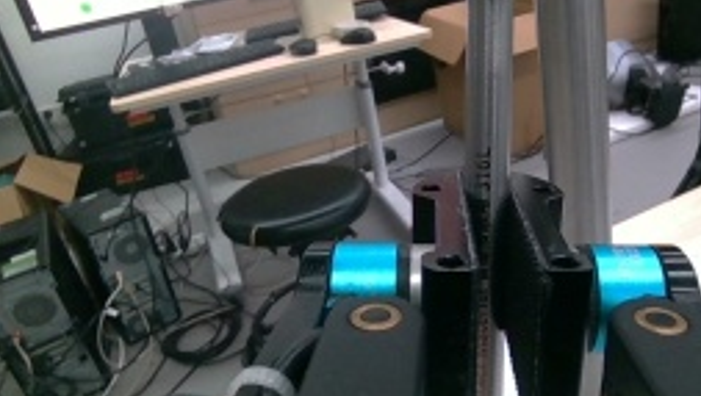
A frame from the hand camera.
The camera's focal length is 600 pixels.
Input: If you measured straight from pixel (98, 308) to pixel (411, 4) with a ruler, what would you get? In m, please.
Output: 1.86 m
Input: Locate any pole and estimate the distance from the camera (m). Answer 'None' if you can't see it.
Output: (580, 42), 0.15 m
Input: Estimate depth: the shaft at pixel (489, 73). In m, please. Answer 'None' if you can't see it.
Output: 0.10 m
